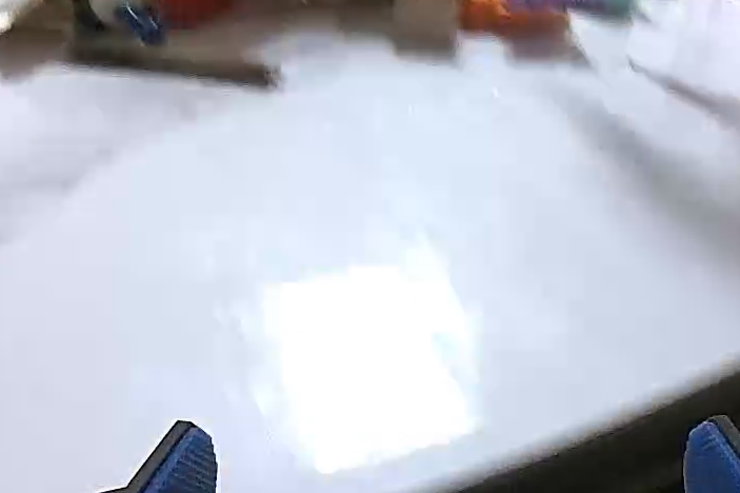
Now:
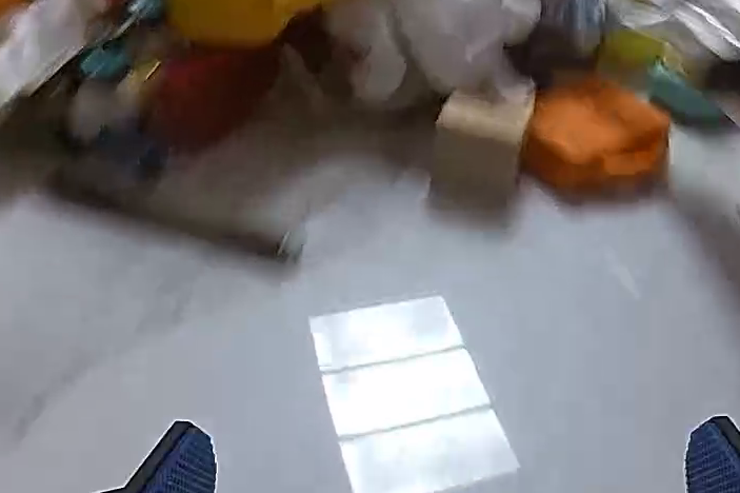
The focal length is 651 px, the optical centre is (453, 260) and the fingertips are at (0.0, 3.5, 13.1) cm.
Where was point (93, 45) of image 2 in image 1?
out of view
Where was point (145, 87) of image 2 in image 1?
out of view
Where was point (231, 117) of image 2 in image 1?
[216, 3]
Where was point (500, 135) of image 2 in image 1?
out of view
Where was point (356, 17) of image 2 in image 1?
out of view
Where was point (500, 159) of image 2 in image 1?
[445, 9]
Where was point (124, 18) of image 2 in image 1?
out of view
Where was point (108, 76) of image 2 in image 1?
out of view
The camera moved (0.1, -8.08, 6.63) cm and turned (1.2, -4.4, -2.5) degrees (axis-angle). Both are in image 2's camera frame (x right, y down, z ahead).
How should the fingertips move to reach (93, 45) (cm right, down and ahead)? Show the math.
In image 1: out of view, so can't triangulate
Estimated depth ≈ 26.0 cm
Right of the camera ≈ -16.9 cm
Down from the camera ≈ -10.1 cm
Offset = (right, down, depth) − fingertips = (-16.9, -10.1, 26.0) − (0.0, 3.5, 13.1) = (-16.9, -13.6, 12.9) cm
Between the fingers? no
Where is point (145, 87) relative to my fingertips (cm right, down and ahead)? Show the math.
In image 1: out of view, so can't triangulate
Estimated depth ≈ 25.6 cm
Right of the camera ≈ -13.5 cm
Down from the camera ≈ -7.6 cm
Offset = (right, down, depth) − fingertips = (-13.5, -7.6, 25.6) − (0.0, 3.5, 13.1) = (-13.5, -11.1, 12.5) cm
Between the fingers? no
